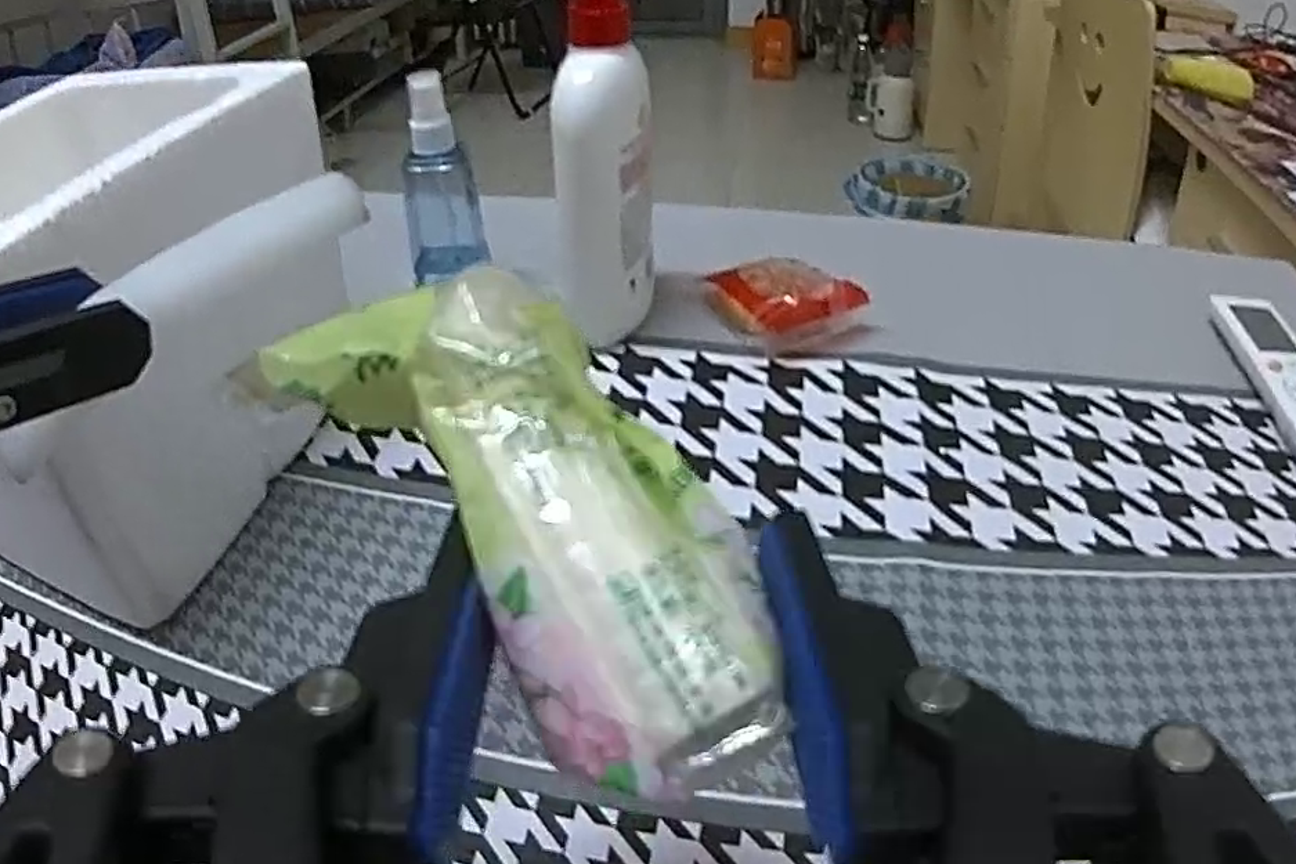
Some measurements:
Down or up in the picture: which way must the green plastic packet go to end up at the red snack bag at <784, 304>?

up

Which way, closer to the camera or farther from it, must the red snack bag at <784, 304> be carried to arrive at the green plastic packet?

closer

